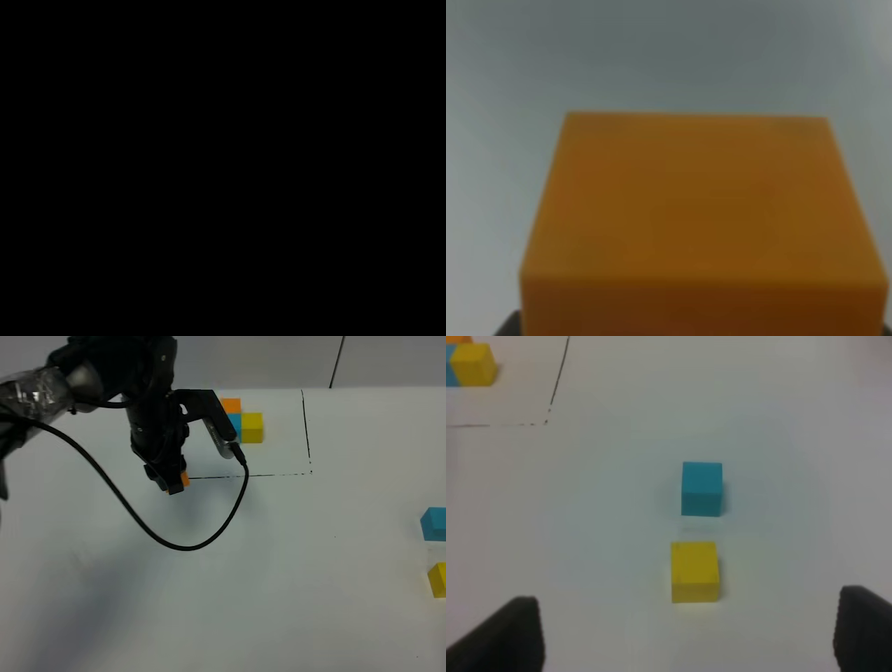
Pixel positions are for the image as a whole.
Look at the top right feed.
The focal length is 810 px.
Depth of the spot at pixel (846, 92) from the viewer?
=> 23.5 centimetres
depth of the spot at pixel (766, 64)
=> 23.2 centimetres
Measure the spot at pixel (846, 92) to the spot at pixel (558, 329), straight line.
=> 16.1 centimetres
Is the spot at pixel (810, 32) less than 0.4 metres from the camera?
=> yep
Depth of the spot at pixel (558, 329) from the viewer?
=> 9.3 centimetres
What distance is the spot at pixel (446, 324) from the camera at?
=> 28.7 centimetres
